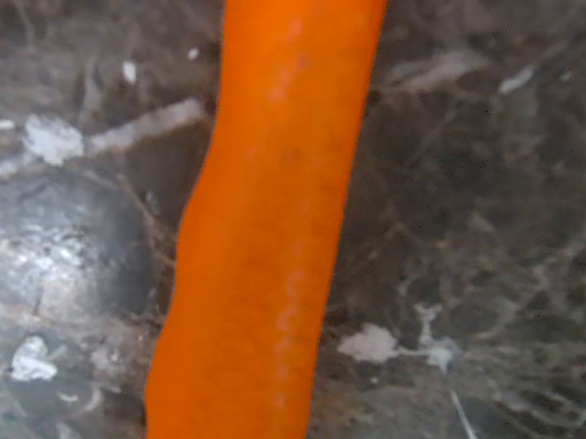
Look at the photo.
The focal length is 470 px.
1. Depth to the spot at (554, 136), please.
Approx. 0.081 m
2. Depth to the spot at (502, 401), please.
Approx. 0.097 m
3. Depth to the spot at (165, 57), please.
Approx. 0.069 m
4. Depth to the spot at (516, 433), please.
Approx. 0.100 m
5. Depth to the spot at (445, 422), please.
Approx. 0.097 m
6. Depth to the spot at (13, 102), please.
Approx. 0.066 m
7. distance from the spot at (516, 433) to the spot at (149, 311)?
Approx. 0.075 m
